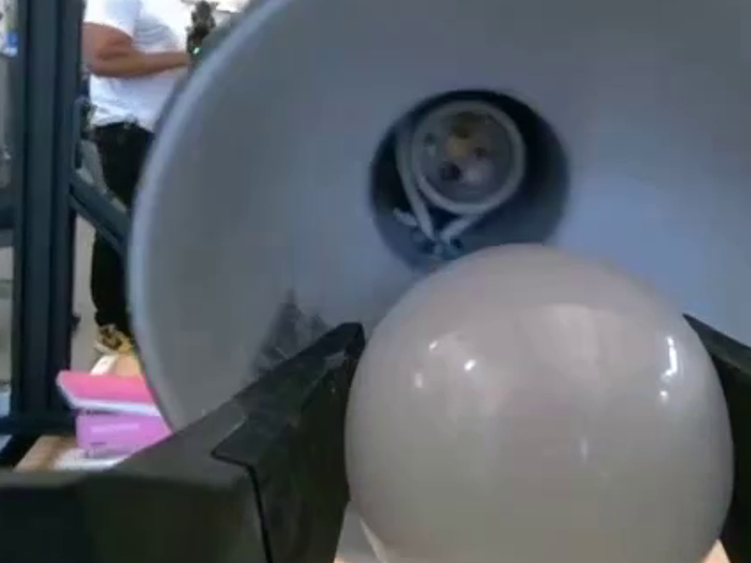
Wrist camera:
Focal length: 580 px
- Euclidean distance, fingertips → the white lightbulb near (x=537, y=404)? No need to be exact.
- About 4 centimetres from the white lightbulb near (x=537, y=404).
